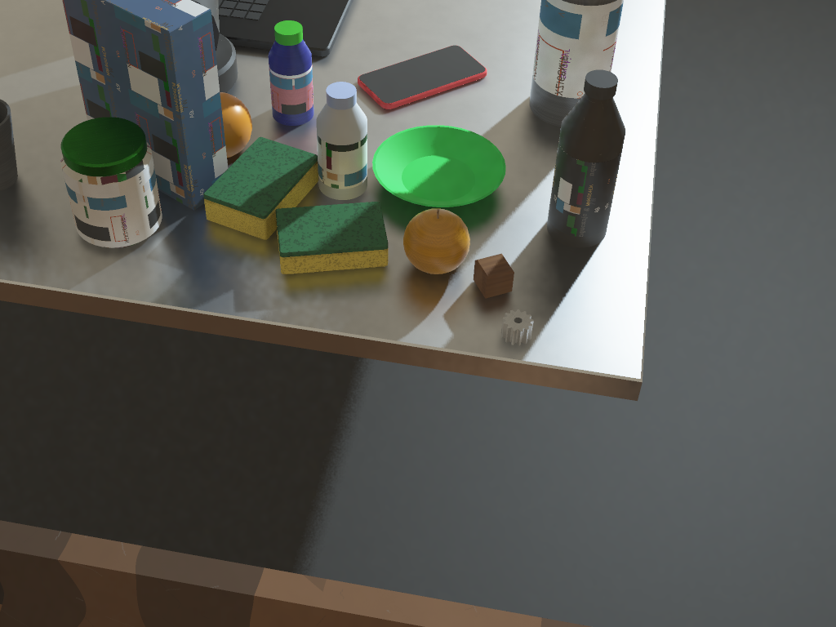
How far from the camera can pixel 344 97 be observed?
44.46 inches

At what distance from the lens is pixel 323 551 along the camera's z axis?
191.3 cm

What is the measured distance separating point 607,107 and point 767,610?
1.114m

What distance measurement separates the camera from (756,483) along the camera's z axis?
6.696ft

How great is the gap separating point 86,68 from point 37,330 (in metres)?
1.202

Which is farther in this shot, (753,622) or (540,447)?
(540,447)

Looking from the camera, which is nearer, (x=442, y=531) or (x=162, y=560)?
(x=162, y=560)

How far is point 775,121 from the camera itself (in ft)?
9.292

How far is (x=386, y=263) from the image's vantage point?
112.8 centimetres

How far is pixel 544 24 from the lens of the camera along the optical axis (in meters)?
1.243

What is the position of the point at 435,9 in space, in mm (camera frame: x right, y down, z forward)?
(23, -394, 1483)

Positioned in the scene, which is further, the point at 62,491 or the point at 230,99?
the point at 62,491

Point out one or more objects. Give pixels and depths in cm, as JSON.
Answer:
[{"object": "jar", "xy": [111, 182], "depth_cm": 107.7}, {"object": "box", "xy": [155, 83], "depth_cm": 109.6}]

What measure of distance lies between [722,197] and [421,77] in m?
1.434

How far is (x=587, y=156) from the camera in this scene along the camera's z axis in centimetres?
108.1

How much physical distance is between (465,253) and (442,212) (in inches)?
1.77

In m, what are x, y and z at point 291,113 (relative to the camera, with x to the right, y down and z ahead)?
(-0.142, -0.224, 1.282)

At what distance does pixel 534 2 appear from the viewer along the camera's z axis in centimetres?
150.4
